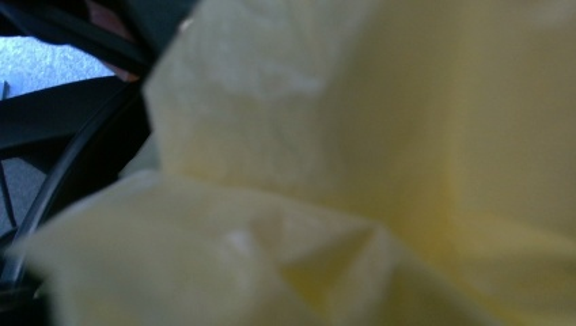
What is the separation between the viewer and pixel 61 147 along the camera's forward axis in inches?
15.76

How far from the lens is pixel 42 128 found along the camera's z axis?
381 millimetres

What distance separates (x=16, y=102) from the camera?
0.39 meters

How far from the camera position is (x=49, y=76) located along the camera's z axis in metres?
1.17

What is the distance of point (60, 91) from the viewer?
0.40 m

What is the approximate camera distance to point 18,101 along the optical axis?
1.294ft

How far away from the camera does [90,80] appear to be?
411 millimetres

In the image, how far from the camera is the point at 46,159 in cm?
42.3

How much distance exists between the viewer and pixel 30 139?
1.227ft
